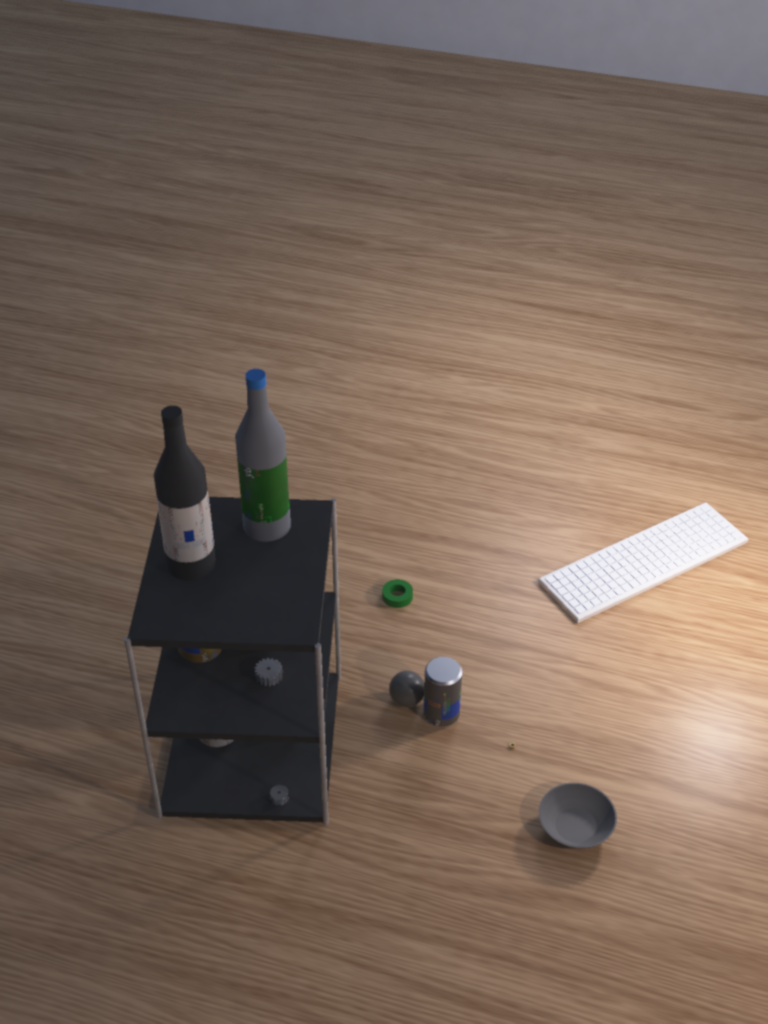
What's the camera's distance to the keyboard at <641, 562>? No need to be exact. 2.8 m
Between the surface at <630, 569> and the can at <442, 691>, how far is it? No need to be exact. 0.6 m
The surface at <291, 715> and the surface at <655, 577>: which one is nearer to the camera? the surface at <291, 715>
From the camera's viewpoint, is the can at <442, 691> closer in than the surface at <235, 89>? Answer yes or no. yes
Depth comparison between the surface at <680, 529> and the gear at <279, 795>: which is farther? the surface at <680, 529>
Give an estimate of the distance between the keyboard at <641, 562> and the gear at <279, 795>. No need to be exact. 0.9 m
